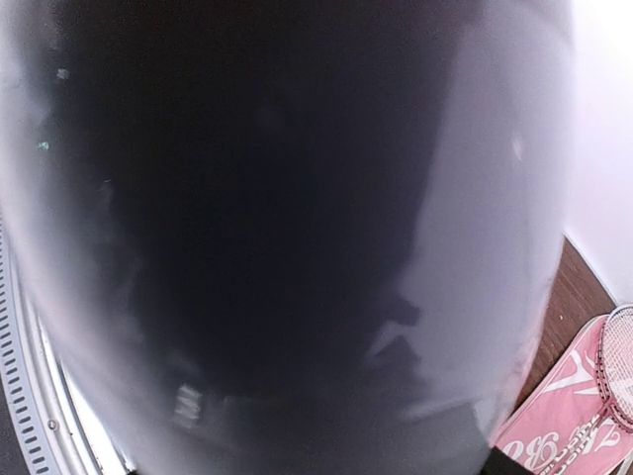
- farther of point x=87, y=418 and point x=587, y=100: point x=587, y=100
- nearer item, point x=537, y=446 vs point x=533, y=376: point x=537, y=446
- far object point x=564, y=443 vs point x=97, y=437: point x=564, y=443
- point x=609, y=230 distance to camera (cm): 45
